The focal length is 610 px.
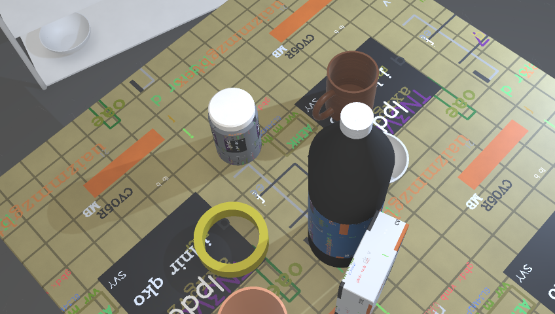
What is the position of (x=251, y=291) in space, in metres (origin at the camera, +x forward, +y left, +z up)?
(0.692, 0.029, -0.151)

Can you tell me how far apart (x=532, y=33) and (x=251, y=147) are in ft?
4.707

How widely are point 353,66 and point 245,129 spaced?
0.203 m

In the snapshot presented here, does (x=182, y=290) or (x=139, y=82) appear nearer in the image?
(x=182, y=290)

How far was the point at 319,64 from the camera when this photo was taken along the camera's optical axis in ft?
3.172

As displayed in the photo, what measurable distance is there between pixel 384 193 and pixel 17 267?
1.323 m

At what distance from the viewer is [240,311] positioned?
728 mm

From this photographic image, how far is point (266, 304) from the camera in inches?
28.32

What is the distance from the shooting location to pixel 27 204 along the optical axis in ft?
2.869

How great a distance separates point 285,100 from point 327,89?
8.6 centimetres

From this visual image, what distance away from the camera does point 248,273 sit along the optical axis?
812mm

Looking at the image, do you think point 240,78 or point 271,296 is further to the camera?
point 240,78

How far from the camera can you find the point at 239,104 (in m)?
0.806

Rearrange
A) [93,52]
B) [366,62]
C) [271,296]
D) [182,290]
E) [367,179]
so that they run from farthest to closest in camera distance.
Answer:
[93,52] > [366,62] > [182,290] > [271,296] > [367,179]

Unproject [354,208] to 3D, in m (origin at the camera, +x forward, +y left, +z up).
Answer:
(0.635, -0.079, -0.053)

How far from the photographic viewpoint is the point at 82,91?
191.7 centimetres

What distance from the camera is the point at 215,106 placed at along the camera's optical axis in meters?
0.806
